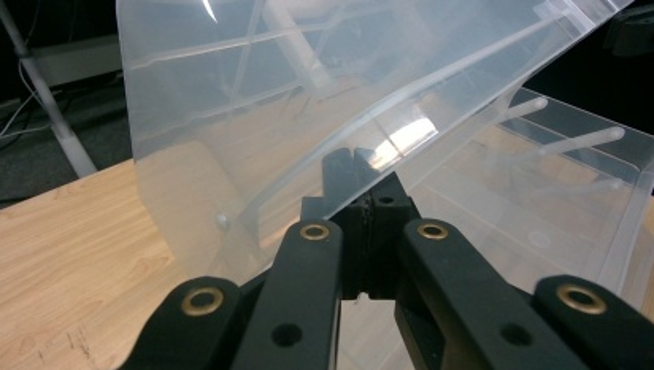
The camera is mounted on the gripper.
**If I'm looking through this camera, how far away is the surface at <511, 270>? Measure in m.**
Approximately 0.362m.

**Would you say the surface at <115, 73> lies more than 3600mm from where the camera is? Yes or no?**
No.

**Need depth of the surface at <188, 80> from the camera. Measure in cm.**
Approximately 14.3cm.

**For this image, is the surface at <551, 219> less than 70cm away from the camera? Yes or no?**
Yes.

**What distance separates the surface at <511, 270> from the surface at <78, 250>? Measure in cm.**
Approximately 45.3cm.

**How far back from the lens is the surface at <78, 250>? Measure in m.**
Approximately 0.354m.

